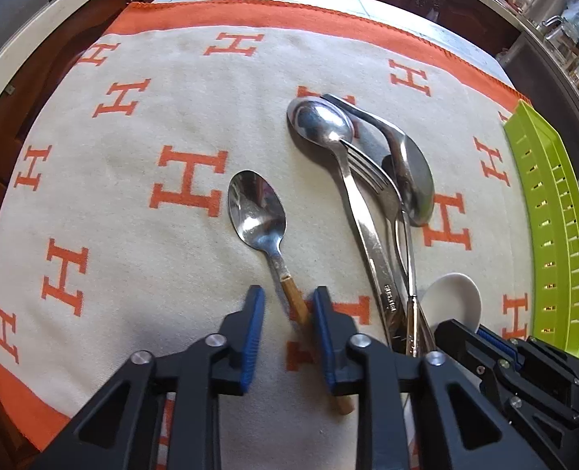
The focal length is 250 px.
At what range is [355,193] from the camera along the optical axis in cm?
13.7

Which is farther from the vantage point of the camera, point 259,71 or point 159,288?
point 259,71

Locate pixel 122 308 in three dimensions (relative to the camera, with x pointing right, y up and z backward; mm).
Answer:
(-91, -42, -112)

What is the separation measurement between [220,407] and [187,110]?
7.28 inches

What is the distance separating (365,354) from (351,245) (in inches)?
2.84

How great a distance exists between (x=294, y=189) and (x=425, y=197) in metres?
0.078

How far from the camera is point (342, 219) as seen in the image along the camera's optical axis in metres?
0.139

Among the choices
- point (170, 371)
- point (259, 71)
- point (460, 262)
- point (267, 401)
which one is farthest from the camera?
point (259, 71)

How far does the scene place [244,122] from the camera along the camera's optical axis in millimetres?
149

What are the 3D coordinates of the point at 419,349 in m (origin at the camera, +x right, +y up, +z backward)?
(0.070, -0.063, -0.113)

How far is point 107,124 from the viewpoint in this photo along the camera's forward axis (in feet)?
0.458

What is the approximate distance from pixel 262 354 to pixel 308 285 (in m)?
0.043

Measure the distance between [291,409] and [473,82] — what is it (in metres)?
0.380

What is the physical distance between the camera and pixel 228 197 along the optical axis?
13.5 centimetres

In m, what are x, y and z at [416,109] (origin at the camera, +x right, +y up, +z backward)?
(0.107, 0.104, -0.172)

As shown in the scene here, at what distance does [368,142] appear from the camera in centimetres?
15.5

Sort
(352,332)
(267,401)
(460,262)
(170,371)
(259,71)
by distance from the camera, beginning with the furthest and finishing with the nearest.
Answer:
(259,71) → (460,262) → (267,401) → (352,332) → (170,371)

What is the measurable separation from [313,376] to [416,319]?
2.37 inches

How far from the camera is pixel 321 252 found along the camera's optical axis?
0.132 metres

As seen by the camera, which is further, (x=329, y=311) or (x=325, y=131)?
(x=325, y=131)

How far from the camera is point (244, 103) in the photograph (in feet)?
0.505

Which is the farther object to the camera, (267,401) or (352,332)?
(267,401)

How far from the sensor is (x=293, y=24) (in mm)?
190
